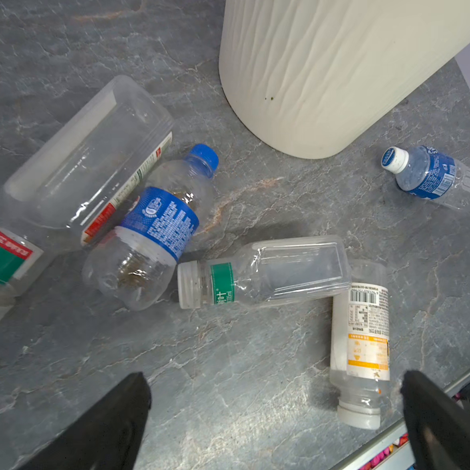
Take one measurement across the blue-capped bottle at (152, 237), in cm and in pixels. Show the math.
Physical size ≈ 15.5 cm
Edges: (109, 295), (216, 154)
Size in pixels = √((216 − 109)² + (295 − 154)²) = 177 px
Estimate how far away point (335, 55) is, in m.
0.219
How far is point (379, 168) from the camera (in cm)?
41.1
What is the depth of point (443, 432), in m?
0.069
